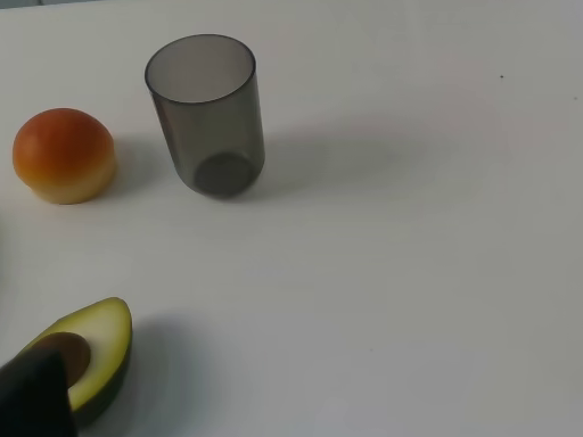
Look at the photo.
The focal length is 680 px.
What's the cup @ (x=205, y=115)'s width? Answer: ~6.4cm.
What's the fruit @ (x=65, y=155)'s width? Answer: ~6.7cm.
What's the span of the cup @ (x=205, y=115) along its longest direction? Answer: ~11.0cm.
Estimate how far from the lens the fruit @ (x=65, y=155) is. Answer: ~45.5cm.
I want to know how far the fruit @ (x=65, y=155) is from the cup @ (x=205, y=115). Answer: ~11.3cm.
